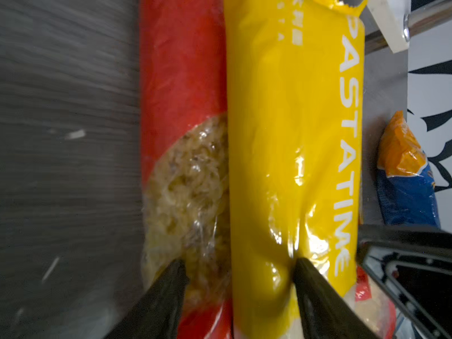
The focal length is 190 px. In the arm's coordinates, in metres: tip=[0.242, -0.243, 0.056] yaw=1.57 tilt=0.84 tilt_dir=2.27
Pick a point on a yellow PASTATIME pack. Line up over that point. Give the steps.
Yellow PASTATIME pack: at (294, 43)
Going straight down, the gripper lands at: (236, 270)
Gap right in the picture ≈ 0.007 m
Gap up in the picture ≈ 0.098 m
Picture right, in the arm's axes = (cos(yaw), sin(yaw)) = (cos(1.57), sin(1.57)) = (0.001, 1.000)
Picture up, in the arm's axes = (-sin(yaw), cos(yaw)) = (-1.000, 0.001)
Move = gap right * picture right + gap up * picture up = 0.007 * (0.001, 1.000) + 0.098 * (-1.000, 0.001) = (-0.098, 0.007) m
Target = tip + move = (0.242, -0.243) + (-0.098, 0.007) = (0.144, -0.236) m
Distance to move = sqrt((-0.098)^2 + 0.007^2) = 0.098 m
Lined up before moving (within 0.02 m)? 0.098 >= 0.02, so no
